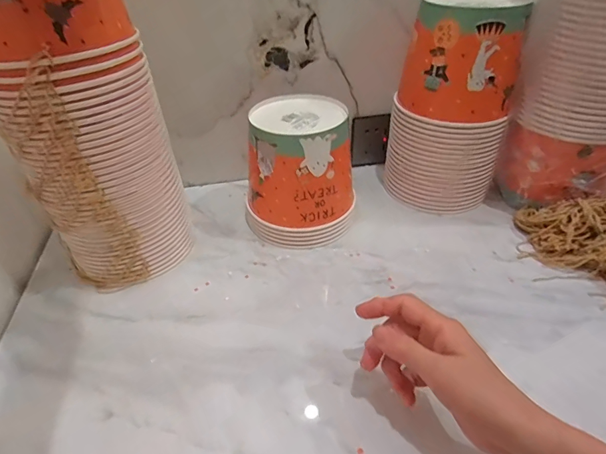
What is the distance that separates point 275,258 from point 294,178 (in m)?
0.12

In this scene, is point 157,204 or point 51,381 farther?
point 157,204

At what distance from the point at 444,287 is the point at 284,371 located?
0.750 feet

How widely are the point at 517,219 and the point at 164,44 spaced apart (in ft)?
1.87

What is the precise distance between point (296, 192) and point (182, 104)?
10.00 inches

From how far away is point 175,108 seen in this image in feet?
1.97

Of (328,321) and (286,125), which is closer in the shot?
(328,321)

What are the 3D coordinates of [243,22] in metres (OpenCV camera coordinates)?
(-0.084, -0.288, 0.543)

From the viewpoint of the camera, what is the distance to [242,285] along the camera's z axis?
49.6 cm

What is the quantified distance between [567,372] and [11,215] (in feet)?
2.23

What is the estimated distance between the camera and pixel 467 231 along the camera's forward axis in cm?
56.6

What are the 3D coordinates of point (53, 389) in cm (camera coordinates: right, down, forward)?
(-25.8, 16.8, 39.0)

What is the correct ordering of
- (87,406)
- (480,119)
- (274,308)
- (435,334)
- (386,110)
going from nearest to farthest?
(435,334), (87,406), (274,308), (480,119), (386,110)

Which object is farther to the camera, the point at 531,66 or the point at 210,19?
the point at 210,19

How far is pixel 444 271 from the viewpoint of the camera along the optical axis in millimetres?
508

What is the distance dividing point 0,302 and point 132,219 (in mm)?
195

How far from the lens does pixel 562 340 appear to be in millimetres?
429

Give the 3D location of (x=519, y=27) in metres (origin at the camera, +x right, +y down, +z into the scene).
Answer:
(0.250, -0.232, 0.460)

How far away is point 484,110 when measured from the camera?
1.656 ft

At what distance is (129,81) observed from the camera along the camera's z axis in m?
0.40

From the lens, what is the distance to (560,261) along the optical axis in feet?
1.68

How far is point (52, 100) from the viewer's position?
34.0cm

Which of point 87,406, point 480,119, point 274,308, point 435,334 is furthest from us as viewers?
point 480,119
